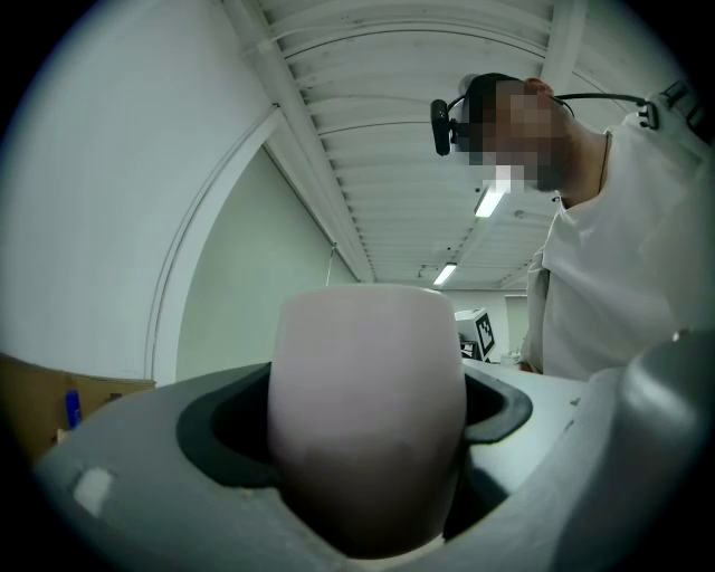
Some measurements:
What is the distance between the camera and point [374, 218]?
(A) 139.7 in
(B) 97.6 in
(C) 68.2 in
(B)
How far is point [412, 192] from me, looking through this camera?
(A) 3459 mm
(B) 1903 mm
(B)
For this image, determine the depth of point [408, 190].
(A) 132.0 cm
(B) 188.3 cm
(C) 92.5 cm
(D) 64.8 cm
(B)
